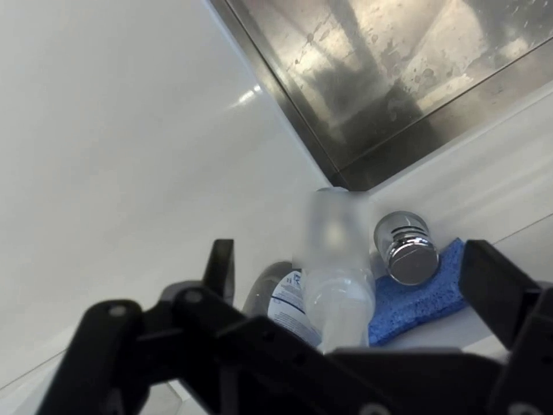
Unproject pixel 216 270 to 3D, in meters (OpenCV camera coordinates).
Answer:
(-0.019, 0.020, 0.132)

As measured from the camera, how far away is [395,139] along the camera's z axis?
1.650ft

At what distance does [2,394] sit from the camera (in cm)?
47.3

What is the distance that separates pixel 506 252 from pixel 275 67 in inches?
12.32

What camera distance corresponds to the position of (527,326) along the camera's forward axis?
0.317 feet

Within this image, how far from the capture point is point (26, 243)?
1.342ft

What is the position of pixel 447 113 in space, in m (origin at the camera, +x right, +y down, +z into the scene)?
(0.195, -0.108, 0.487)

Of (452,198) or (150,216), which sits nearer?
(452,198)

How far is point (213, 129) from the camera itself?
13.99 inches

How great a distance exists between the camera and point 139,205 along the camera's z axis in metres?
0.38

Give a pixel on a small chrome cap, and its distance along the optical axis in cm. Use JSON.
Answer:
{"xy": [406, 251], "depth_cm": 31.1}

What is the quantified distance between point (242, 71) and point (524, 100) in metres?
0.22

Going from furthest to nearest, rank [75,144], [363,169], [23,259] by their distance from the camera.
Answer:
[363,169]
[23,259]
[75,144]

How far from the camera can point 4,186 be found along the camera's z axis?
39.4 centimetres

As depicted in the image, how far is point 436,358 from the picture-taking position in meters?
0.10

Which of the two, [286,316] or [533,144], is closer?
[286,316]

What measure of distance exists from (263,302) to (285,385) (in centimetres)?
23.3

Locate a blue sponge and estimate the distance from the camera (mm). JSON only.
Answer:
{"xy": [416, 308], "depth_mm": 313}

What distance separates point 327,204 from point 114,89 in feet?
0.67
